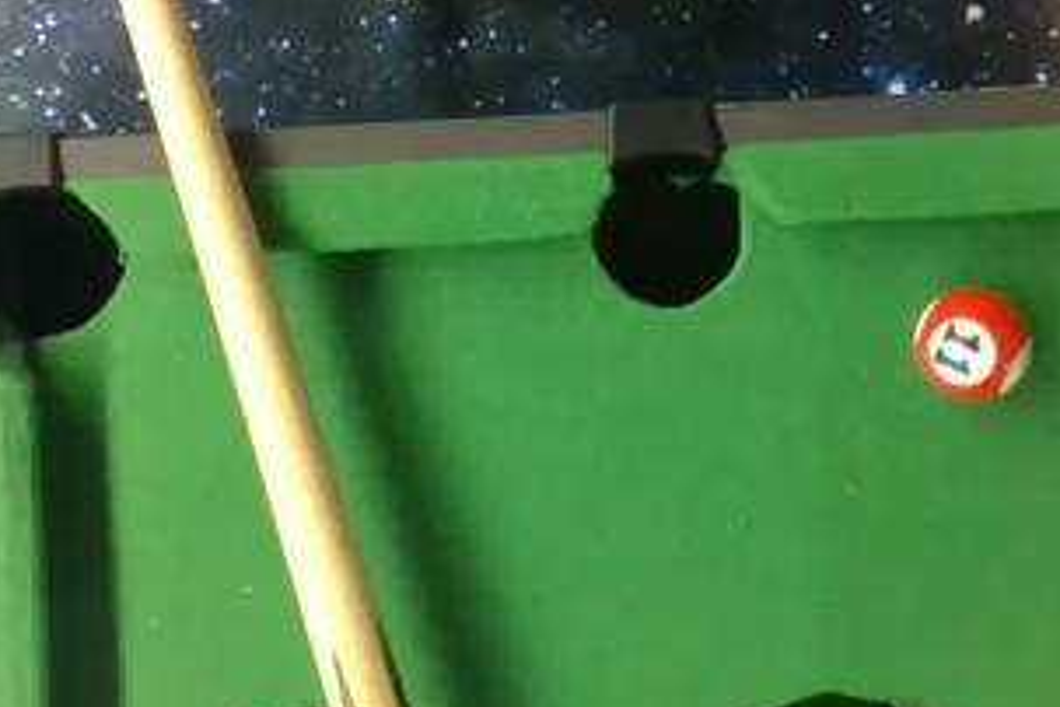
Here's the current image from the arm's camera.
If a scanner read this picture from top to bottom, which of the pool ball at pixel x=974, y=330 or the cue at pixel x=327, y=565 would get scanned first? the pool ball
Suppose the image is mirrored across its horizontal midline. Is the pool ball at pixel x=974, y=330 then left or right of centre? right
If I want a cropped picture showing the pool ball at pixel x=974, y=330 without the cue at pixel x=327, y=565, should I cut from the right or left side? left
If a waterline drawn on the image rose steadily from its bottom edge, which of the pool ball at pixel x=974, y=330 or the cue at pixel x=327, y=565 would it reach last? the pool ball
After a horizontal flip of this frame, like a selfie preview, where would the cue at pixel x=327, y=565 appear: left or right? right
